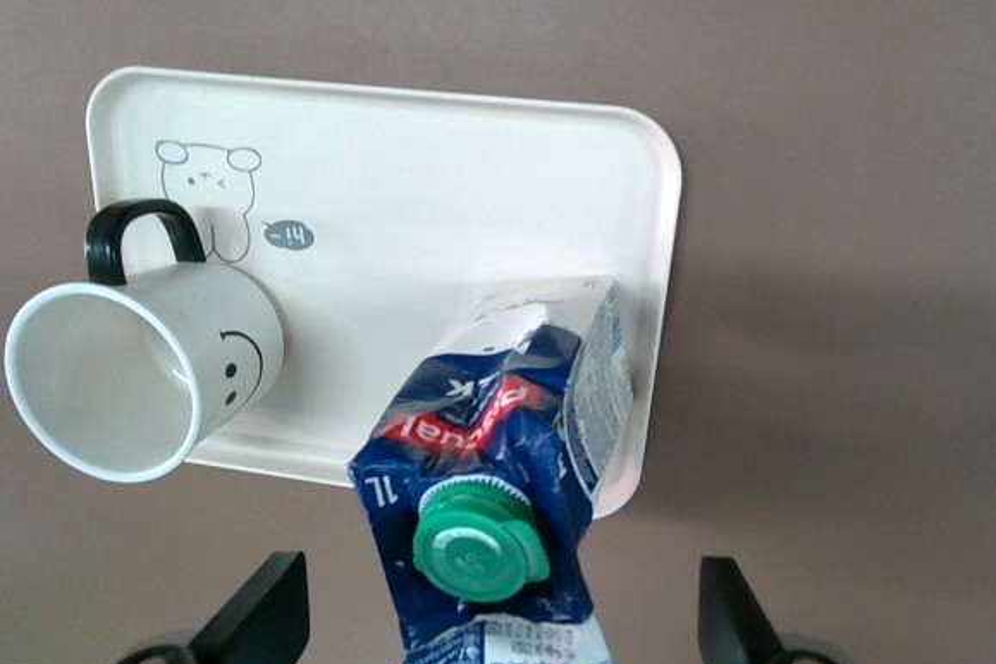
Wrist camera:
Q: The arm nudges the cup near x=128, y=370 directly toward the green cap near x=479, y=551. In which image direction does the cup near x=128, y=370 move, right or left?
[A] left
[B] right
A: B
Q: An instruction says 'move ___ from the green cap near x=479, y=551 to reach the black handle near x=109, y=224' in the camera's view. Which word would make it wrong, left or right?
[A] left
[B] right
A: B
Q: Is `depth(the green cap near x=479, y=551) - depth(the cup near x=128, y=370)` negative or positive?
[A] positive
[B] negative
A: B
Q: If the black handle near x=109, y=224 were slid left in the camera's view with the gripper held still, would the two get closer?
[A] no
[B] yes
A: A
